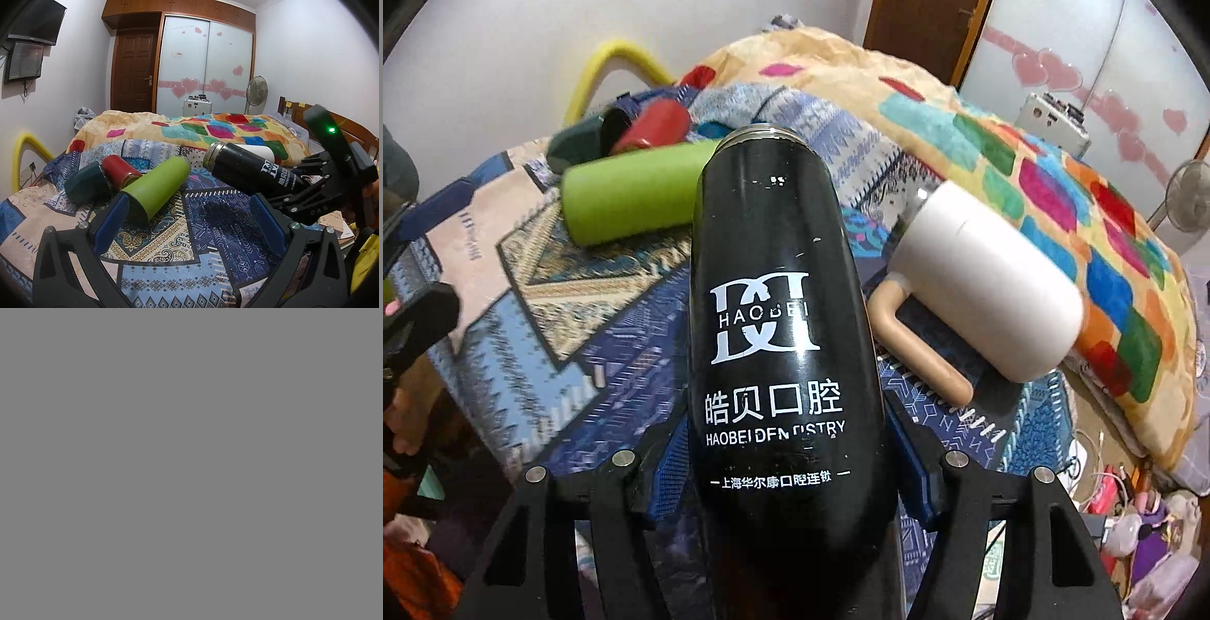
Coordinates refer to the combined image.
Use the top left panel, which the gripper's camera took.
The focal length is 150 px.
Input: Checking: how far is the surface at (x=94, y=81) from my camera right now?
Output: I'd estimate 175.7 centimeters.
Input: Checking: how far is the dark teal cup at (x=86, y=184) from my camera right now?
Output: I'd estimate 20.7 centimeters.
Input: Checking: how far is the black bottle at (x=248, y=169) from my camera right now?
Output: I'd estimate 18.9 centimeters.
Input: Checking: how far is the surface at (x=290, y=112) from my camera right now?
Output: I'd estimate 132.1 centimeters.
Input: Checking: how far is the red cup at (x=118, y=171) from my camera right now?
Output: I'd estimate 25.3 centimeters.
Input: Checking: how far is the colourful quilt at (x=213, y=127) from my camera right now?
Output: I'd estimate 86.1 centimeters.
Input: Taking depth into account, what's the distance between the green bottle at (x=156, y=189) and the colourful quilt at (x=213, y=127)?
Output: About 70.0 centimeters.
